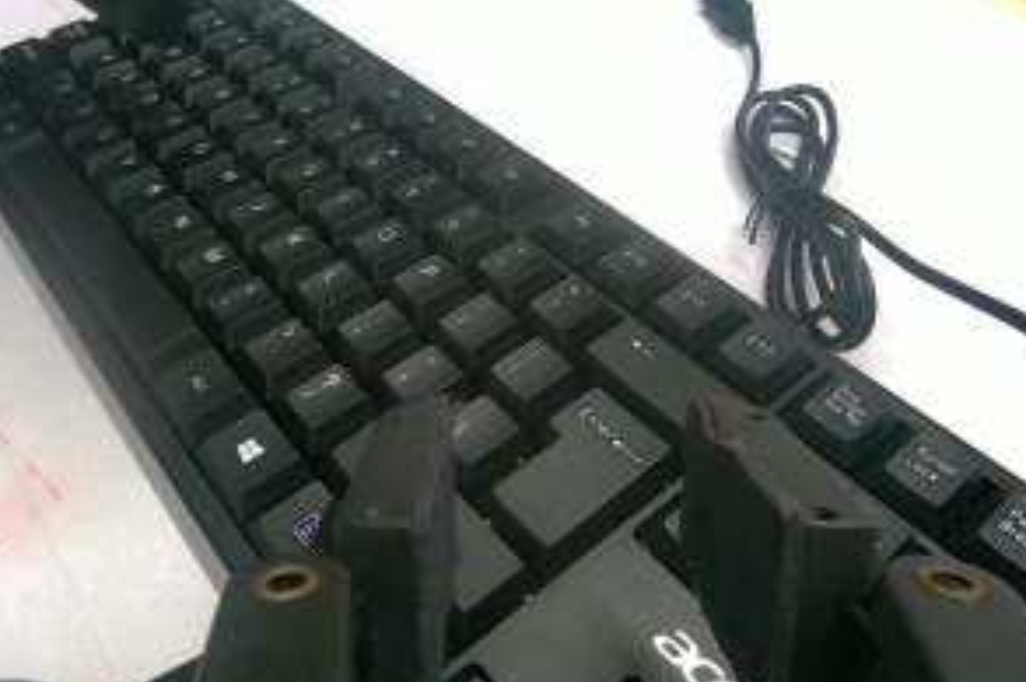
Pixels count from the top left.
> Which has the larger distance to the camera, the keyboard or the white logo at <677, 648>? Reply in plain English.
The keyboard is further.
> Any idea how wide the Enter key is in millimeters? Reply in plain English.
About 20 mm, judging by the image.
> Please estimate the real-world length of the Enter key, taking its longest visible dimension. [millimeters] Reply in plain English.
around 35 mm
